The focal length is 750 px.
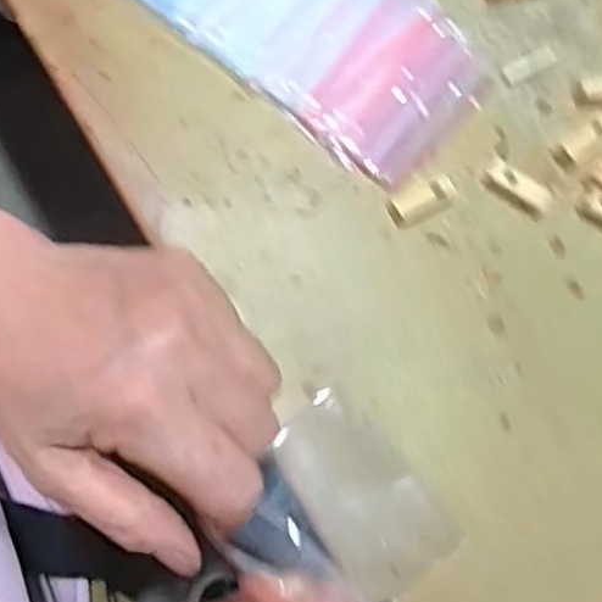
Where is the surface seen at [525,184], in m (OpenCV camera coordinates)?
(0.104, -0.056, 0.360)

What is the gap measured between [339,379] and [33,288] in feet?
0.473

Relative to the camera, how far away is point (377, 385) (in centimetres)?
34.1

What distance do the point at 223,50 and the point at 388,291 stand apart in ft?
0.464

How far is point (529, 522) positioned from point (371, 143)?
18.1 cm

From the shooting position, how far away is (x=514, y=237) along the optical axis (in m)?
0.366

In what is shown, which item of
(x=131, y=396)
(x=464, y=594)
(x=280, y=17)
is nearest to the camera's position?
(x=131, y=396)

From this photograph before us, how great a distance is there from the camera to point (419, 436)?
1.108ft

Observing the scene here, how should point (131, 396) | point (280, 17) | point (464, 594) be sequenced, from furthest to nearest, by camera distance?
1. point (280, 17)
2. point (464, 594)
3. point (131, 396)

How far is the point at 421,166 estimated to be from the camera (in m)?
0.361

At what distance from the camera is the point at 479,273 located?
35.6 centimetres

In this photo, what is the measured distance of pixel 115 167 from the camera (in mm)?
339

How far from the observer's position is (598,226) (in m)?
0.369

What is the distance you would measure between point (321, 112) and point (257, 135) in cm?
3.2

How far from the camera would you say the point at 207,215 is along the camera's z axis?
340 millimetres

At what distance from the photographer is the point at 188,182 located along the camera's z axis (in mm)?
342

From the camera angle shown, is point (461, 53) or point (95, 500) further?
point (461, 53)

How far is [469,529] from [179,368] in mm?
159

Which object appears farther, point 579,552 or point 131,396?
point 579,552

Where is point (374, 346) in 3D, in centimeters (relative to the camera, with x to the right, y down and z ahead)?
(3.2, 2.0, 34.4)

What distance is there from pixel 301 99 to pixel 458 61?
0.081 metres

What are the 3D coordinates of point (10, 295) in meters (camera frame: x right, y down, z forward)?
(-0.100, -0.002, 0.248)
